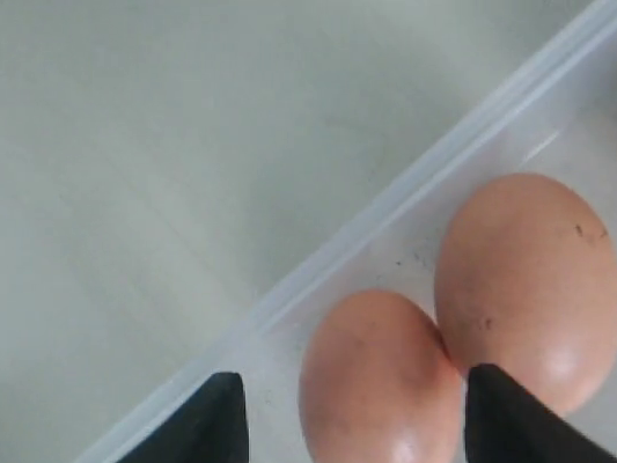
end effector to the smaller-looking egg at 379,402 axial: 1 cm
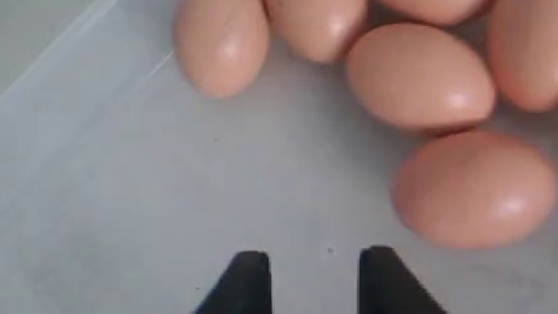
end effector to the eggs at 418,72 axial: 12 cm
